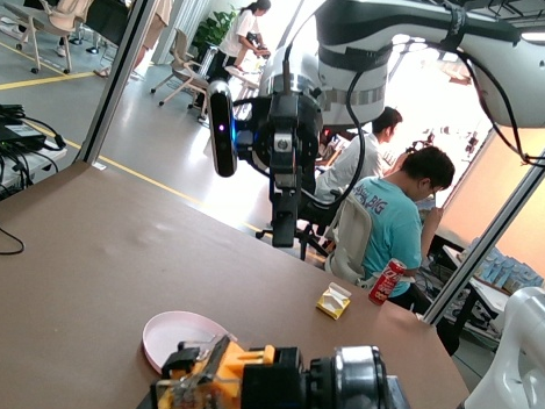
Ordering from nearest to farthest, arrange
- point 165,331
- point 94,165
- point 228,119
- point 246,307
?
point 228,119 < point 165,331 < point 246,307 < point 94,165

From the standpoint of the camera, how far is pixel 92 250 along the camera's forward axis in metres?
0.966

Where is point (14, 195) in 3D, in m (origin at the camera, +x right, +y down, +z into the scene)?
(-0.556, -0.017, 1.016)

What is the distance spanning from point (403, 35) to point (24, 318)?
0.692 m

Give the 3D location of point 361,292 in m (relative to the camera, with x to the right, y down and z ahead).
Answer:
(0.294, 0.288, 1.448)

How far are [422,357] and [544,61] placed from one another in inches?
36.44

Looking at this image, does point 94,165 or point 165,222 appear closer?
point 165,222

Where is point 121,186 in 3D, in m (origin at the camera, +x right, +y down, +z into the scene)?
(-0.425, -0.049, 1.315)

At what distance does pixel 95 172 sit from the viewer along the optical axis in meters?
1.316

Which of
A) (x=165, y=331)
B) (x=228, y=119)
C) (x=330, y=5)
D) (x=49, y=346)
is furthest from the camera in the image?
(x=165, y=331)

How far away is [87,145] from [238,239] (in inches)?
19.69

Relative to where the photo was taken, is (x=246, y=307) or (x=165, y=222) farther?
(x=165, y=222)

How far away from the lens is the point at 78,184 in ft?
3.943

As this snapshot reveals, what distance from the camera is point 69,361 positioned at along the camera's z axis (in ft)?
2.234

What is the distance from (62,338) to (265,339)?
40.7 cm

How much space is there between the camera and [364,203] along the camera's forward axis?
2.208 meters

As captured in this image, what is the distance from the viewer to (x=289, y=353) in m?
0.136

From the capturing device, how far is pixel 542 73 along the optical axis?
0.551m

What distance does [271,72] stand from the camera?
62.9 centimetres

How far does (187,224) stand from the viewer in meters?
1.287

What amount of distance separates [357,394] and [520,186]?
158.8 centimetres

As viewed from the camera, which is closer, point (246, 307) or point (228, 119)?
point (228, 119)

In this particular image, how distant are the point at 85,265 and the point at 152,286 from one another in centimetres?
13.6
